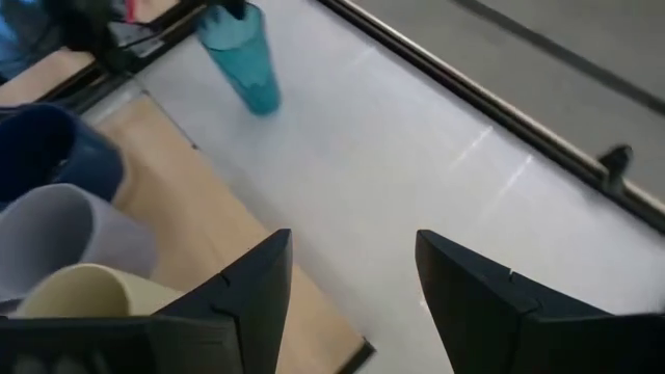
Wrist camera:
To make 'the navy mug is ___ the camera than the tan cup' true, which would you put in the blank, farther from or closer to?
farther from
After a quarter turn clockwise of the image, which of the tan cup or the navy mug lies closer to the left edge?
the tan cup
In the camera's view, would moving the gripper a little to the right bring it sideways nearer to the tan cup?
no
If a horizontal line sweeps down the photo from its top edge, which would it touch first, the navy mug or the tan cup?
the navy mug
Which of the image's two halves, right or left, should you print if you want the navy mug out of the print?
right
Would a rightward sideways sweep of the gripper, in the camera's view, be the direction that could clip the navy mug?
no
